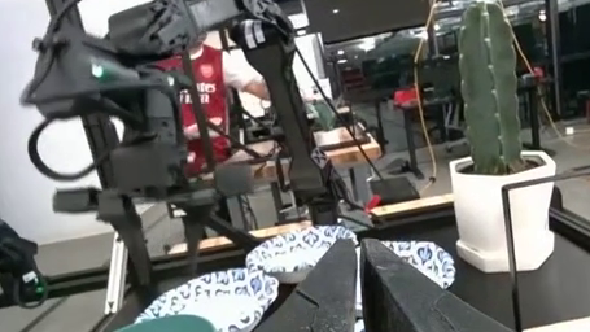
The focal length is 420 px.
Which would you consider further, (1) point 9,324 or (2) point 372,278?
(1) point 9,324

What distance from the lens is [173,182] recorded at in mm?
413

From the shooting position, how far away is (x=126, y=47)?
16.40 inches

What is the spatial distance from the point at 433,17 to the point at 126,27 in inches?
184.81

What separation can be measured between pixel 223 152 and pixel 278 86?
1.648m

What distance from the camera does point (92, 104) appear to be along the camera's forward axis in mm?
375

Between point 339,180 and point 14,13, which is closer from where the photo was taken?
point 339,180

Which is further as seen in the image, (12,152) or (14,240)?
(12,152)

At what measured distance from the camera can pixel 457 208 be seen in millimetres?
582

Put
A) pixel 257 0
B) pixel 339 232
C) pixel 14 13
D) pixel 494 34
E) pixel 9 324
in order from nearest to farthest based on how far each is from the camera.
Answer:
pixel 494 34 → pixel 257 0 → pixel 339 232 → pixel 9 324 → pixel 14 13

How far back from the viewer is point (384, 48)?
15.077 ft

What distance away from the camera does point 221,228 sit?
0.811 metres

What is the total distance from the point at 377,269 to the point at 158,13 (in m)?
0.427

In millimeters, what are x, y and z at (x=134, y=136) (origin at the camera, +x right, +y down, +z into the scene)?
(-153, -27, 419)

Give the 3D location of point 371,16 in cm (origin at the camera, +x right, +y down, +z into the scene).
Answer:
(82.7, -159.8, 458.0)

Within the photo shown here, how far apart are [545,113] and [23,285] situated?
5220 mm

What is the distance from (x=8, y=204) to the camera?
4867mm

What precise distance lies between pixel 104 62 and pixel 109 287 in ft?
1.594

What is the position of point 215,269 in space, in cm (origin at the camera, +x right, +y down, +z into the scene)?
(-14.5, 19.2, 78.6)

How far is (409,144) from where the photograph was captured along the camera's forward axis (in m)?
4.712

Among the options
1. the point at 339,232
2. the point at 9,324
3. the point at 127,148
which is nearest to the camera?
the point at 127,148

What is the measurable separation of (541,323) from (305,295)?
18.29 inches

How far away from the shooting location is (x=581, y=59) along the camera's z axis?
4.536 metres
